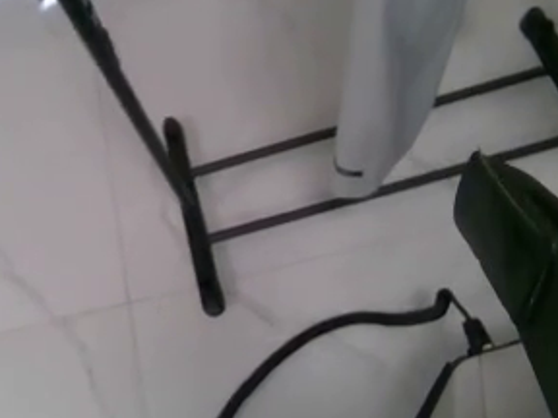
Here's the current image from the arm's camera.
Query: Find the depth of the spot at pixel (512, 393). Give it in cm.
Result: approximately 80.7cm
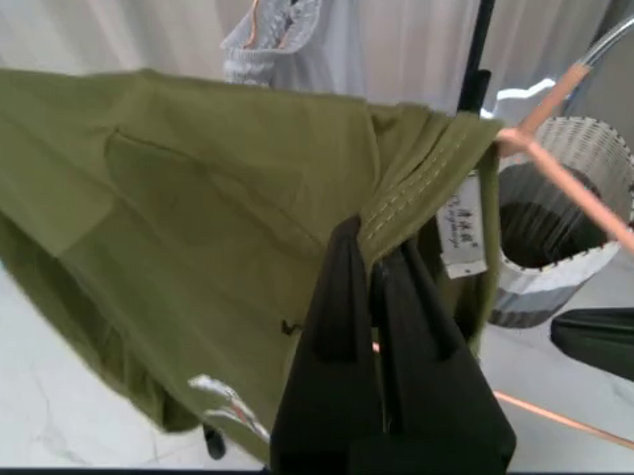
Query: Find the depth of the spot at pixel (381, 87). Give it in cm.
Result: approximately 152.7cm
